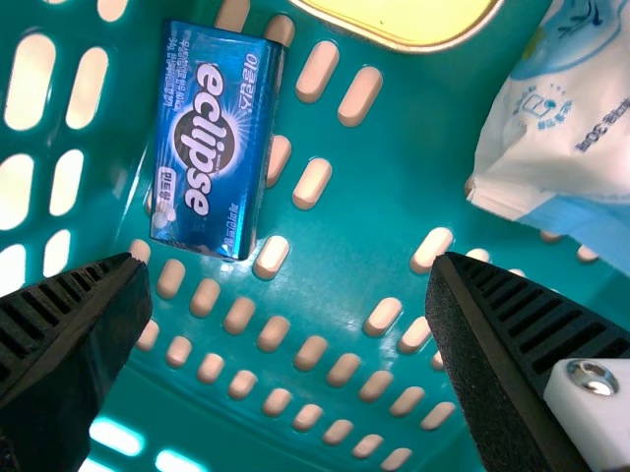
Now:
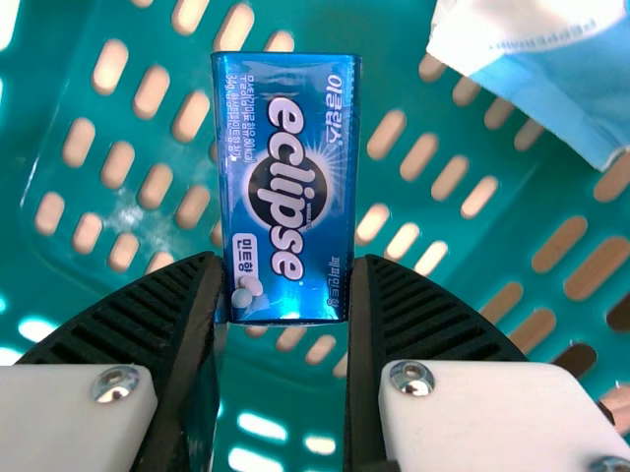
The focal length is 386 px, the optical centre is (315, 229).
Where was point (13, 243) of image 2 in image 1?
hidden
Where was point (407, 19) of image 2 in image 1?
[450, 139]
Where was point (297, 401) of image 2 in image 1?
out of view
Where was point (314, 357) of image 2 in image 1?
[361, 452]
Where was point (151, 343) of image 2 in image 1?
on the gripper
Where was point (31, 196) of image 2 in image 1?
hidden
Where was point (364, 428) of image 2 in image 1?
on the gripper
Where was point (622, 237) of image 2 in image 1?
out of view
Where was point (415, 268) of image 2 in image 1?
hidden
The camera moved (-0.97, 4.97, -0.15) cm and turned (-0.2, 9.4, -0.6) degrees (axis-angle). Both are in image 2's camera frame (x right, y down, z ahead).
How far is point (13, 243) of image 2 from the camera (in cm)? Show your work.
Same point in image 1: hidden, so can't triangulate
Depth ≈ 17.1 cm
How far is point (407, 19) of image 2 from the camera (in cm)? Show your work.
Same point in image 1: (450, 139)
Lens distortion: small
Corrected for the turn = (450, 139) rotated by (0.2, -9.4, 0.6) degrees = (383, 142)
Parallax in y = 142 − 19 = 123 px
Pixels from centre = 142 − 229 = -87 px
Depth = (focal length × move down − pixels from centre × move ahead) / parallax = (386 × 4.97 − (-87) × (-0.15)) / 123 = (1918.42 − 13.05) / 123 = 1905.37 / 123 = 15.5 cm
